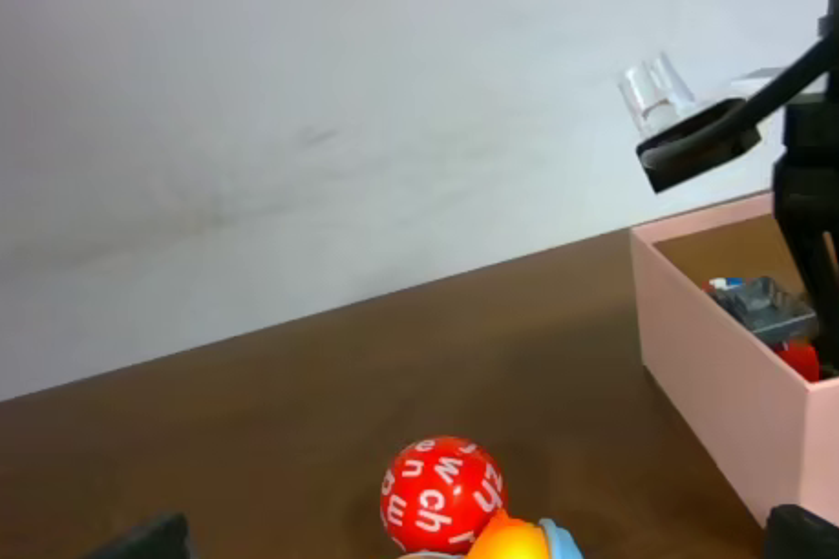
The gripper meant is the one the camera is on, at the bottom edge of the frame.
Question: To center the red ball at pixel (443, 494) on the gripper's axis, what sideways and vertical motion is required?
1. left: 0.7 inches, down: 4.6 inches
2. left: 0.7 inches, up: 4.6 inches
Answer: 1

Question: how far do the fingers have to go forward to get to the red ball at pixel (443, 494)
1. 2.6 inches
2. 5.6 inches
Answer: 2

